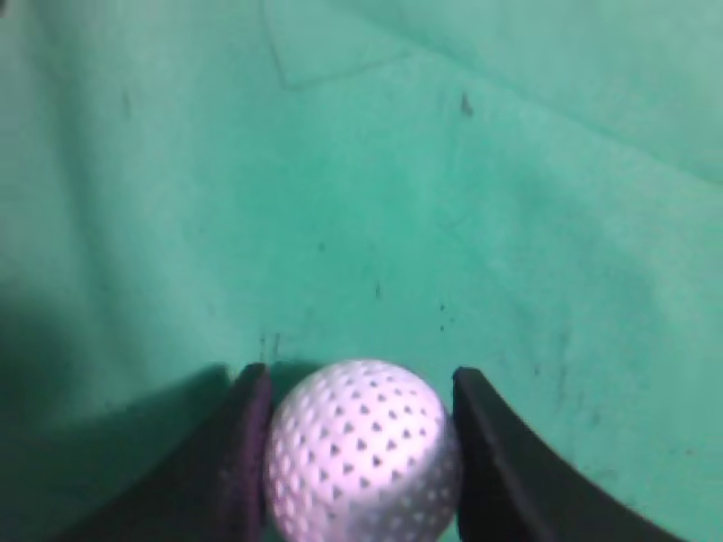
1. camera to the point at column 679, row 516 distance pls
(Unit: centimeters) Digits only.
16.0
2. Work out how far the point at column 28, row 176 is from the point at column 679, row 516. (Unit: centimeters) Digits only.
20.1
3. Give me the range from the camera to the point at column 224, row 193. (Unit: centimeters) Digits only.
14.3
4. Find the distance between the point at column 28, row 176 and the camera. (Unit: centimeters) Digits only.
14.2
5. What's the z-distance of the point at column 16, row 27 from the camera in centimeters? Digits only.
13.2
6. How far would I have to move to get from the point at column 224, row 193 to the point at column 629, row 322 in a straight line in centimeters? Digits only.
11.3
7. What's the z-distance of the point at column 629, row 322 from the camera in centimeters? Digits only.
15.0
